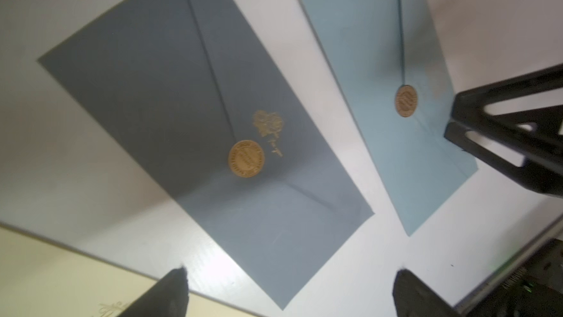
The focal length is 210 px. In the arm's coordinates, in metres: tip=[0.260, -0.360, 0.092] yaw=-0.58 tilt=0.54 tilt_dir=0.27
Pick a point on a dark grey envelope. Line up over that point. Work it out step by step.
Dark grey envelope: pixel (169, 69)
Where the gripper would land: (256, 223)
Offset right in the picture ~ -0.054 m
Offset up in the picture ~ 0.101 m
Picture right, in the arm's axes = (cos(yaw), sin(yaw)) = (cos(-0.58), sin(-0.58)) = (0.836, -0.548)
Picture up, in the arm's axes = (-sin(yaw), cos(yaw)) = (0.548, 0.836)
Move = offset right * picture right + offset up * picture up = -0.054 * (0.836, -0.548) + 0.101 * (0.548, 0.836) = (0.010, 0.114) m
Goal = tip + move = (0.260, -0.360) + (0.010, 0.114) = (0.270, -0.246) m
Distance to move = sqrt(0.010**2 + 0.114**2) = 0.114 m
Lined up before moving (within 0.02 m)? 0.114 >= 0.02, so no
